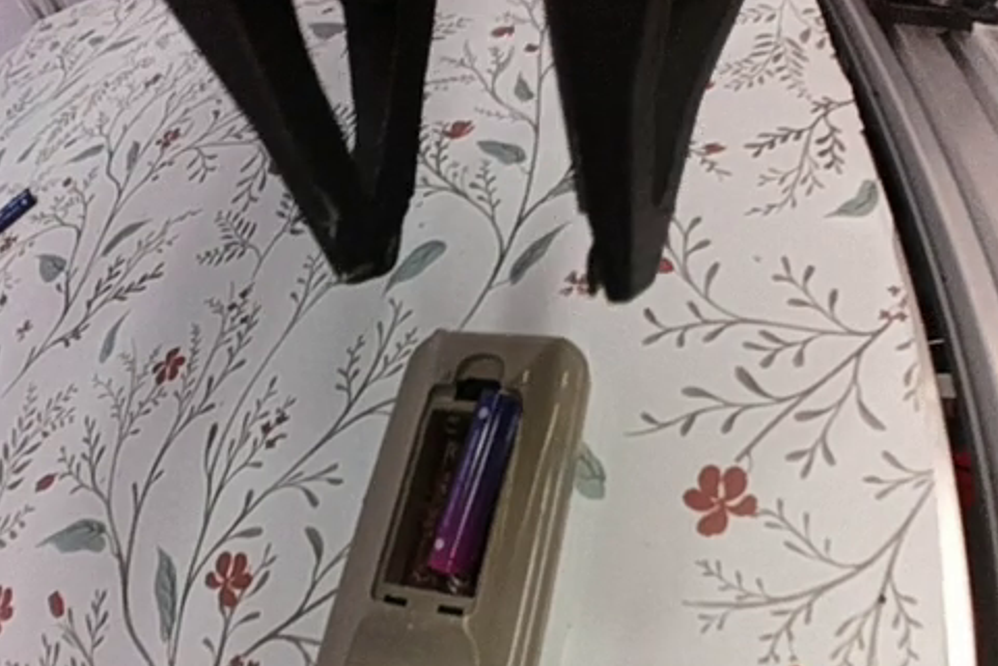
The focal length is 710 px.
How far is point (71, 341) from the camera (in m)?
0.251
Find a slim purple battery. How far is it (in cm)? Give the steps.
Position in the image: (486, 457)
Endpoints: (449, 575), (502, 392)
Span in pixels = √((502 - 449)² + (575 - 392)²) = 191 px
Physical span ≈ 4.3 cm
Distance = focal length · physical span / span in pixels = 710 · 4.3 / 191 = 16.0 cm
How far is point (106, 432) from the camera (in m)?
0.220
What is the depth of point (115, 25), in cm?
46.1
